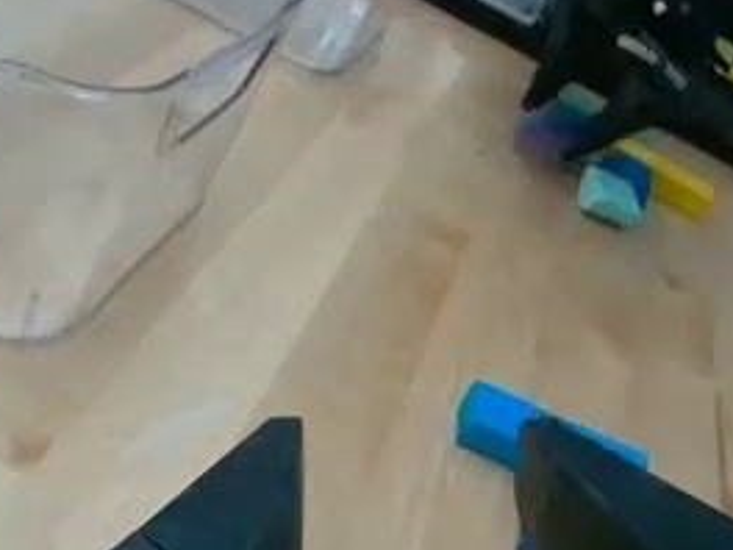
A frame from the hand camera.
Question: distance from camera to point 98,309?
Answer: Close to 31.5 cm.

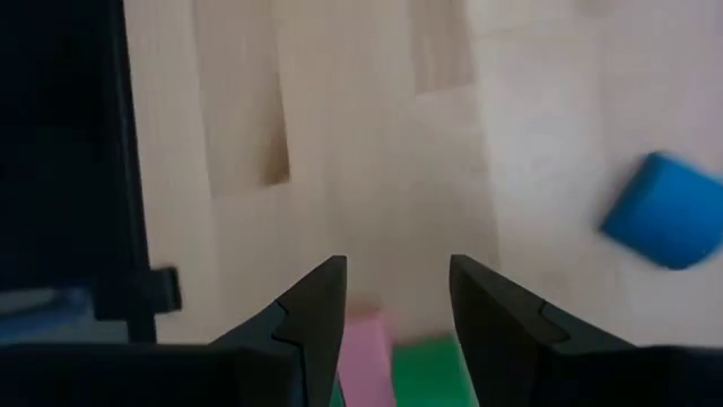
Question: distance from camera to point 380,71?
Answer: Close to 17.2 cm.

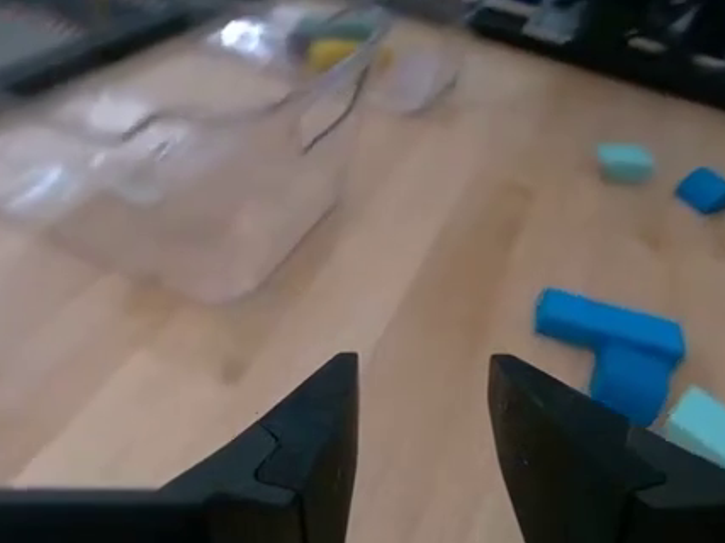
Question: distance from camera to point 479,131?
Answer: Close to 45.5 cm.

